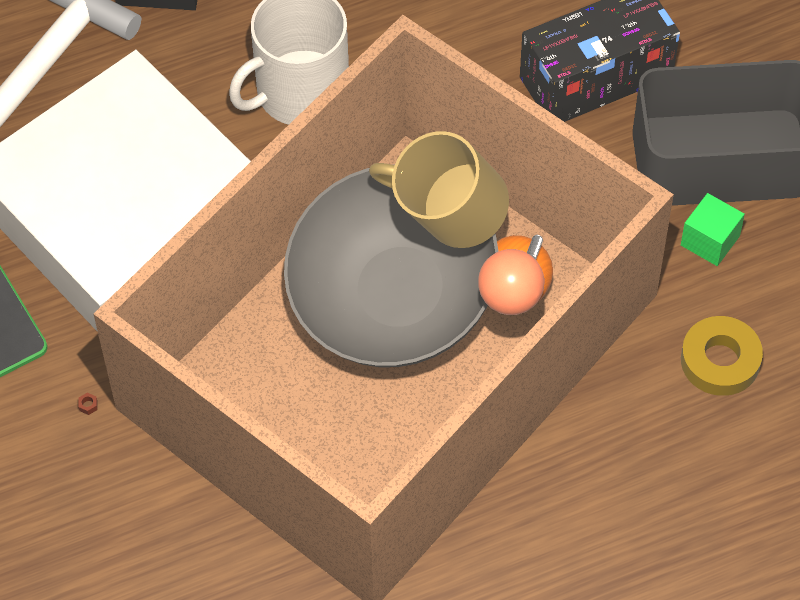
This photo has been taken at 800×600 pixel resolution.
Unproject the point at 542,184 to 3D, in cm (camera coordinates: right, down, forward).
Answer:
(12.8, -10.4, 213.6)

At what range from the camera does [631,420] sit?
210.0 cm

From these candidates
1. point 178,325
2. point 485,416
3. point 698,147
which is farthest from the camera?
point 698,147

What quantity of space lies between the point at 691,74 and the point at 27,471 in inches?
27.88

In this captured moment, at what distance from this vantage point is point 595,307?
2.024 meters

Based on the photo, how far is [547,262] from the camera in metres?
2.117

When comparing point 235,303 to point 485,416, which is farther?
point 235,303

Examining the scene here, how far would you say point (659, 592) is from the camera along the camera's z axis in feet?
6.616

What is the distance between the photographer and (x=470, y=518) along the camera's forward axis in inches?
80.82

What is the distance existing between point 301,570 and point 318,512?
0.384 feet

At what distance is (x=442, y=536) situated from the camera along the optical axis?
80.49 inches

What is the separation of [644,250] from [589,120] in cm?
25.5

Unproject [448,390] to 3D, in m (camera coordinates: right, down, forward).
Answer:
(0.043, 0.081, 2.113)

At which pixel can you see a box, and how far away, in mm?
(109, 179), 2150 mm

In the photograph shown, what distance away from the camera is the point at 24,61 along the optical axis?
2.273 metres

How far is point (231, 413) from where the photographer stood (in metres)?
1.915

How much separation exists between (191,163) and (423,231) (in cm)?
22.0

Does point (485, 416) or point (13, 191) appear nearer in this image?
point (485, 416)
